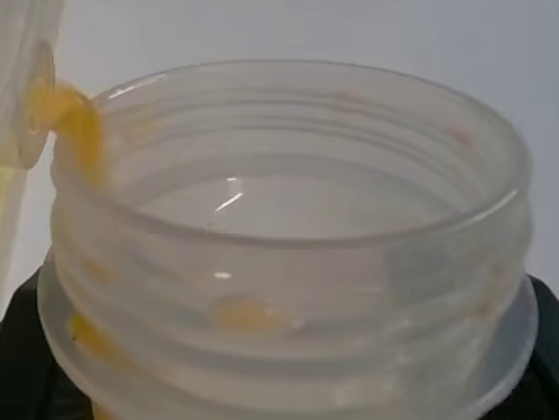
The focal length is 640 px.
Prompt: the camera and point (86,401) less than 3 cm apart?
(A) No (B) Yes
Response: (A) No

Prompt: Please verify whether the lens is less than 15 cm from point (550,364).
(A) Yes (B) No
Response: (A) Yes

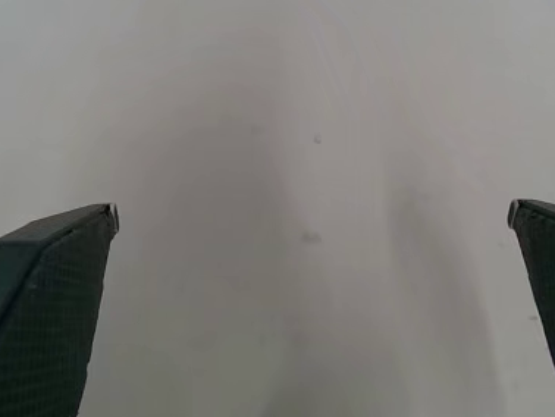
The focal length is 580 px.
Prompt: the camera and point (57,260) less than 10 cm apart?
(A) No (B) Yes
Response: (B) Yes

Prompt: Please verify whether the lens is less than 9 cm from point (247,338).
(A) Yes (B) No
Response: (B) No

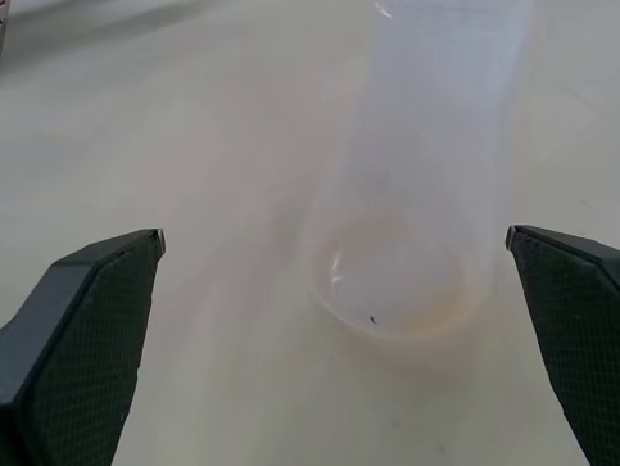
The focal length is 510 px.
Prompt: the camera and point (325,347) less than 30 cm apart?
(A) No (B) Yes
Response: (B) Yes

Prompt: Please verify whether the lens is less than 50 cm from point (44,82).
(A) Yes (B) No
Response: (A) Yes

